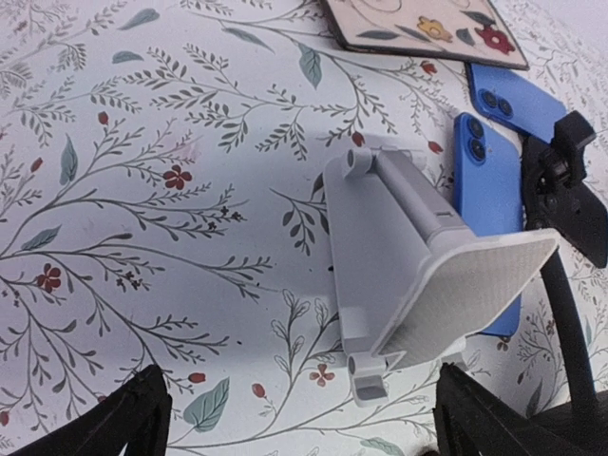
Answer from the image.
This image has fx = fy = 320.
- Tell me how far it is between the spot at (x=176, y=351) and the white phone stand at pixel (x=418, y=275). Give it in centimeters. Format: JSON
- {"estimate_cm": 12}
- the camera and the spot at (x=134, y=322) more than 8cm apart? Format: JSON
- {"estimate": true}
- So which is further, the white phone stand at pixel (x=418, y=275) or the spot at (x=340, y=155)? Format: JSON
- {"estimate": "spot at (x=340, y=155)"}
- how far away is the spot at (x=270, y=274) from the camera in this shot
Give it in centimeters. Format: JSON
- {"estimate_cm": 16}
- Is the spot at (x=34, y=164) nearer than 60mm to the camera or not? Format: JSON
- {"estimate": false}
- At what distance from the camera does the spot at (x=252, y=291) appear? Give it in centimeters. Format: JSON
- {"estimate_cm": 16}
